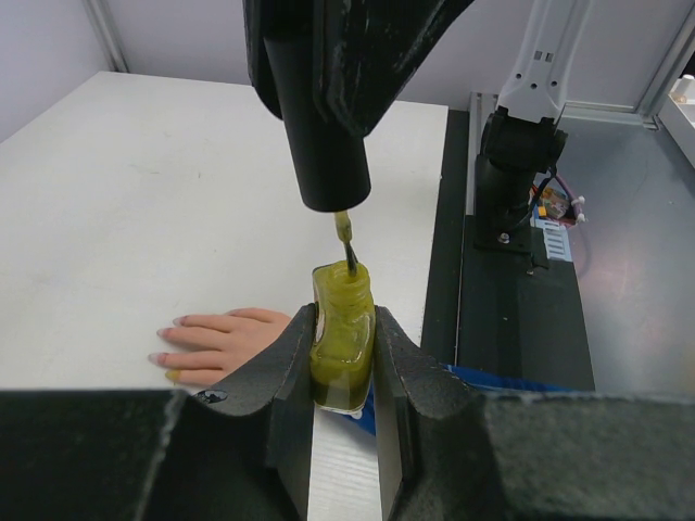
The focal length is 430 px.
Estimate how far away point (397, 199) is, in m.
0.583
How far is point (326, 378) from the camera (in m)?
0.118
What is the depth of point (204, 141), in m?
0.676
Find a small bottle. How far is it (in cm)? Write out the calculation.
Location: (345, 320)
Edges: (339, 411), (345, 262)
Size in pixels = √((345 − 339)² + (411 − 262)²) = 149 px
Physical size ≈ 4.5 cm
Distance = focal length × physical size ÷ size in pixels = 430 × 4.5 ÷ 149 = 13.0 cm
